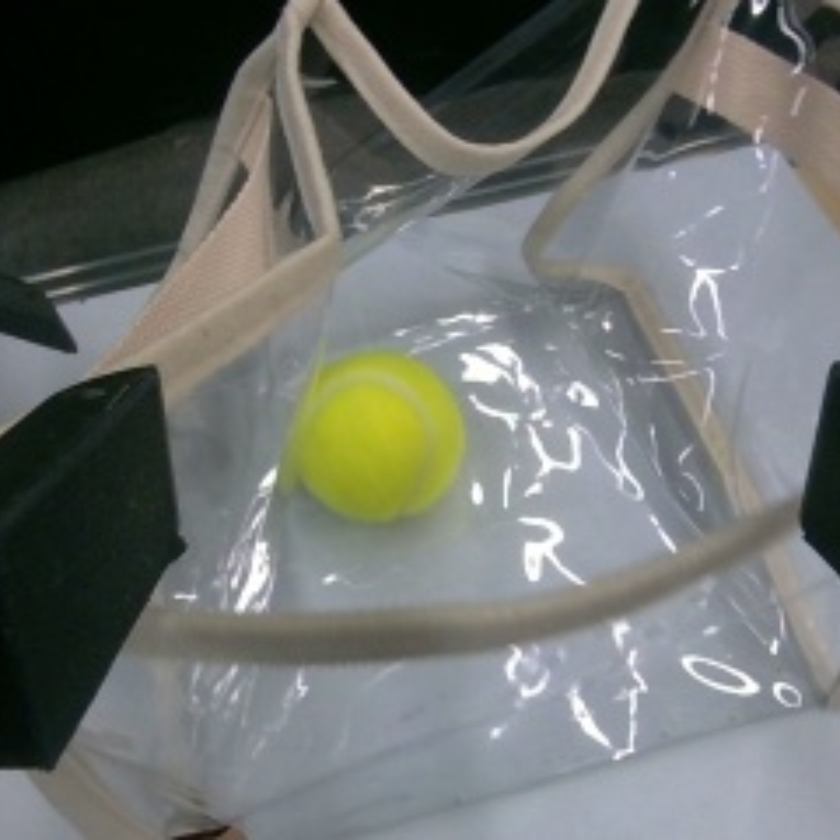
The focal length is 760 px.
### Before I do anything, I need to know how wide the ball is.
Roughly 66 millimeters

